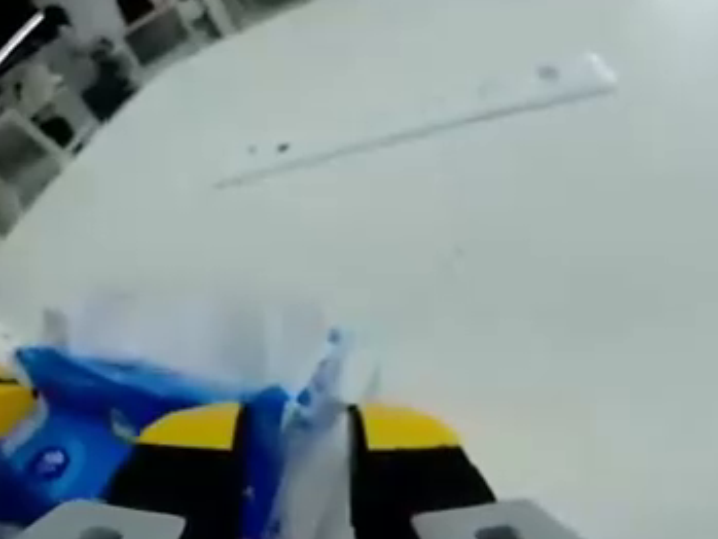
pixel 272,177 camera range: 30 cm
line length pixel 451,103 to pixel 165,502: 28 cm
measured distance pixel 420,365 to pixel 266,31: 71 cm
